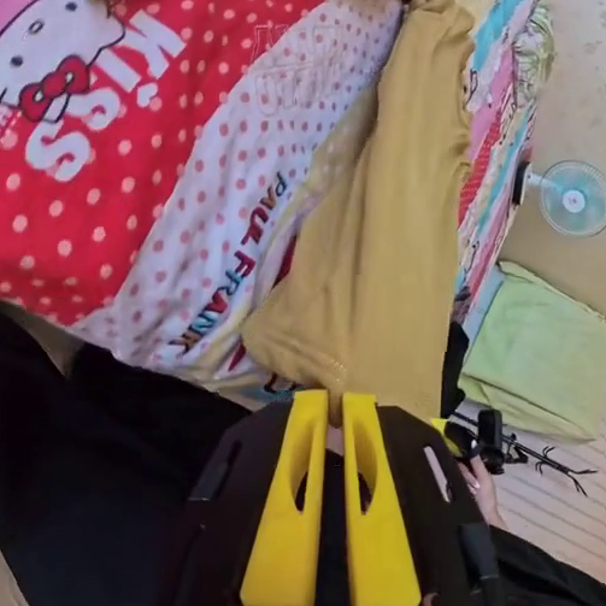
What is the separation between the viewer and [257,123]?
0.835ft

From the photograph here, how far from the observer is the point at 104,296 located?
0.199 meters

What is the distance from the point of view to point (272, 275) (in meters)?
0.323

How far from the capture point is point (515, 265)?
2.180m

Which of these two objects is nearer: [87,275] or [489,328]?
[87,275]

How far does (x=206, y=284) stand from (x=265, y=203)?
0.278ft

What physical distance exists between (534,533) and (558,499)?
1.047 feet

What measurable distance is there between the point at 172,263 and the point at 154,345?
74 millimetres

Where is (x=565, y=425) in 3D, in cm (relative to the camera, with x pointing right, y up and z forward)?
(179.7, -72.5, 177.2)

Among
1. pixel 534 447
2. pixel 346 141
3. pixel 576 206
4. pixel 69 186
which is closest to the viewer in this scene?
pixel 69 186

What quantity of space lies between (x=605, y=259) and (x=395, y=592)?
7.903 feet

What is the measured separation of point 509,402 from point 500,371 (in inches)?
9.75

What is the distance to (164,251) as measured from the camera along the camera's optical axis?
22.7 centimetres

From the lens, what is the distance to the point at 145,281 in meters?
0.222

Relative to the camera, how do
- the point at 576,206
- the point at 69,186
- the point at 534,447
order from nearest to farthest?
1. the point at 69,186
2. the point at 576,206
3. the point at 534,447

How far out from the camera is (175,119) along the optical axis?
197 millimetres

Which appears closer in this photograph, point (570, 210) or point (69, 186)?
point (69, 186)

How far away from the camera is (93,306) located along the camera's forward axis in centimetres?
20.2

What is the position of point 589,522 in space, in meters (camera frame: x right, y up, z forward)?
(2.180, -1.489, 1.583)

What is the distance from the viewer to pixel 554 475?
72.04 inches

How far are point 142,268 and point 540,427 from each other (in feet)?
8.447

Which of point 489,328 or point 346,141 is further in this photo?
point 489,328

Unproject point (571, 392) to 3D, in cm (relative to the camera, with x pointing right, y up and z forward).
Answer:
(183.2, -49.2, 181.2)
